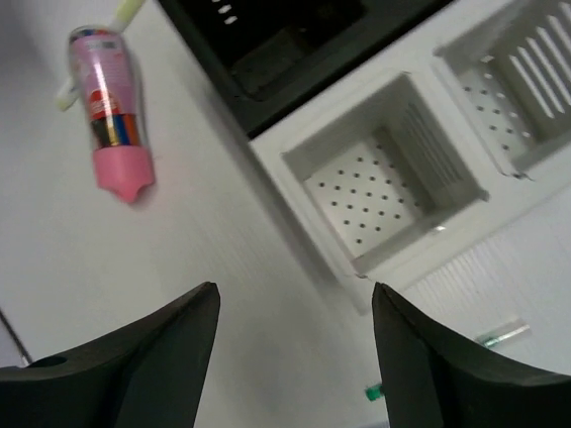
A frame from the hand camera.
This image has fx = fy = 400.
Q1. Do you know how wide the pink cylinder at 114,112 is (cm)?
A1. around 3.9cm

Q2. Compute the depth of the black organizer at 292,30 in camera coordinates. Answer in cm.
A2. around 31.0cm

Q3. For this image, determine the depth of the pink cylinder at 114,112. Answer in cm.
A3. around 30.5cm

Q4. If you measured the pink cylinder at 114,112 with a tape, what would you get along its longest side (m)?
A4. around 0.136m

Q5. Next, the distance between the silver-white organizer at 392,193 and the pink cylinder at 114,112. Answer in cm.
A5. around 22.4cm

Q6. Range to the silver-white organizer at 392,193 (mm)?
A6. around 301mm

